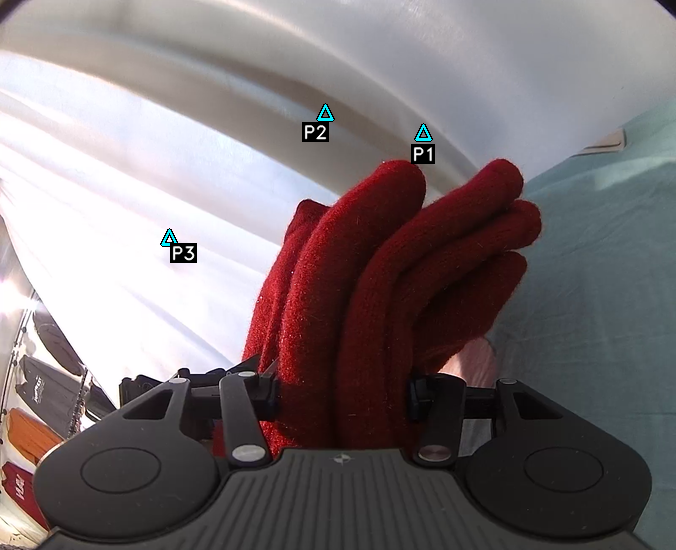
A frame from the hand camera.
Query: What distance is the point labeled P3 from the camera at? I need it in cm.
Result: 69.4 cm.
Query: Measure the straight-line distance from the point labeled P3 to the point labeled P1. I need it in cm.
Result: 64.9 cm.
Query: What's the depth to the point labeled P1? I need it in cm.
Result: 33.1 cm.
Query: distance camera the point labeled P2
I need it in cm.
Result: 33.8 cm.
